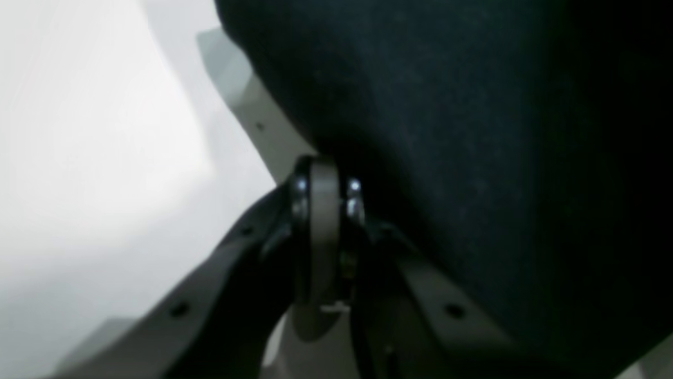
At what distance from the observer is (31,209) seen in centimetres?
10.8

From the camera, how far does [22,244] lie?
0.348ft

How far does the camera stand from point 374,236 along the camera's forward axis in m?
0.09

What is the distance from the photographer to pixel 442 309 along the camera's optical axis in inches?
2.51

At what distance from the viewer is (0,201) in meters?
0.10

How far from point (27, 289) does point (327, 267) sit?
0.315ft

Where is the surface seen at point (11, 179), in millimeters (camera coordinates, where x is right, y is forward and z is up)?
(-105, 107, 3)

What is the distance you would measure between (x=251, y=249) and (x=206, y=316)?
2.2cm

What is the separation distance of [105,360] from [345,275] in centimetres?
6.1

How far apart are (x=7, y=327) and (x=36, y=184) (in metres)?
0.04

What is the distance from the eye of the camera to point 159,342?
2.15 inches

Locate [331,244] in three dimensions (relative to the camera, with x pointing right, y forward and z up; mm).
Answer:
(-2, 95, -15)

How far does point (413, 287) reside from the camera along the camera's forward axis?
7.0cm

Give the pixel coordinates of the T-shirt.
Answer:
[512, 107]

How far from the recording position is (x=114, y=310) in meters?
0.11
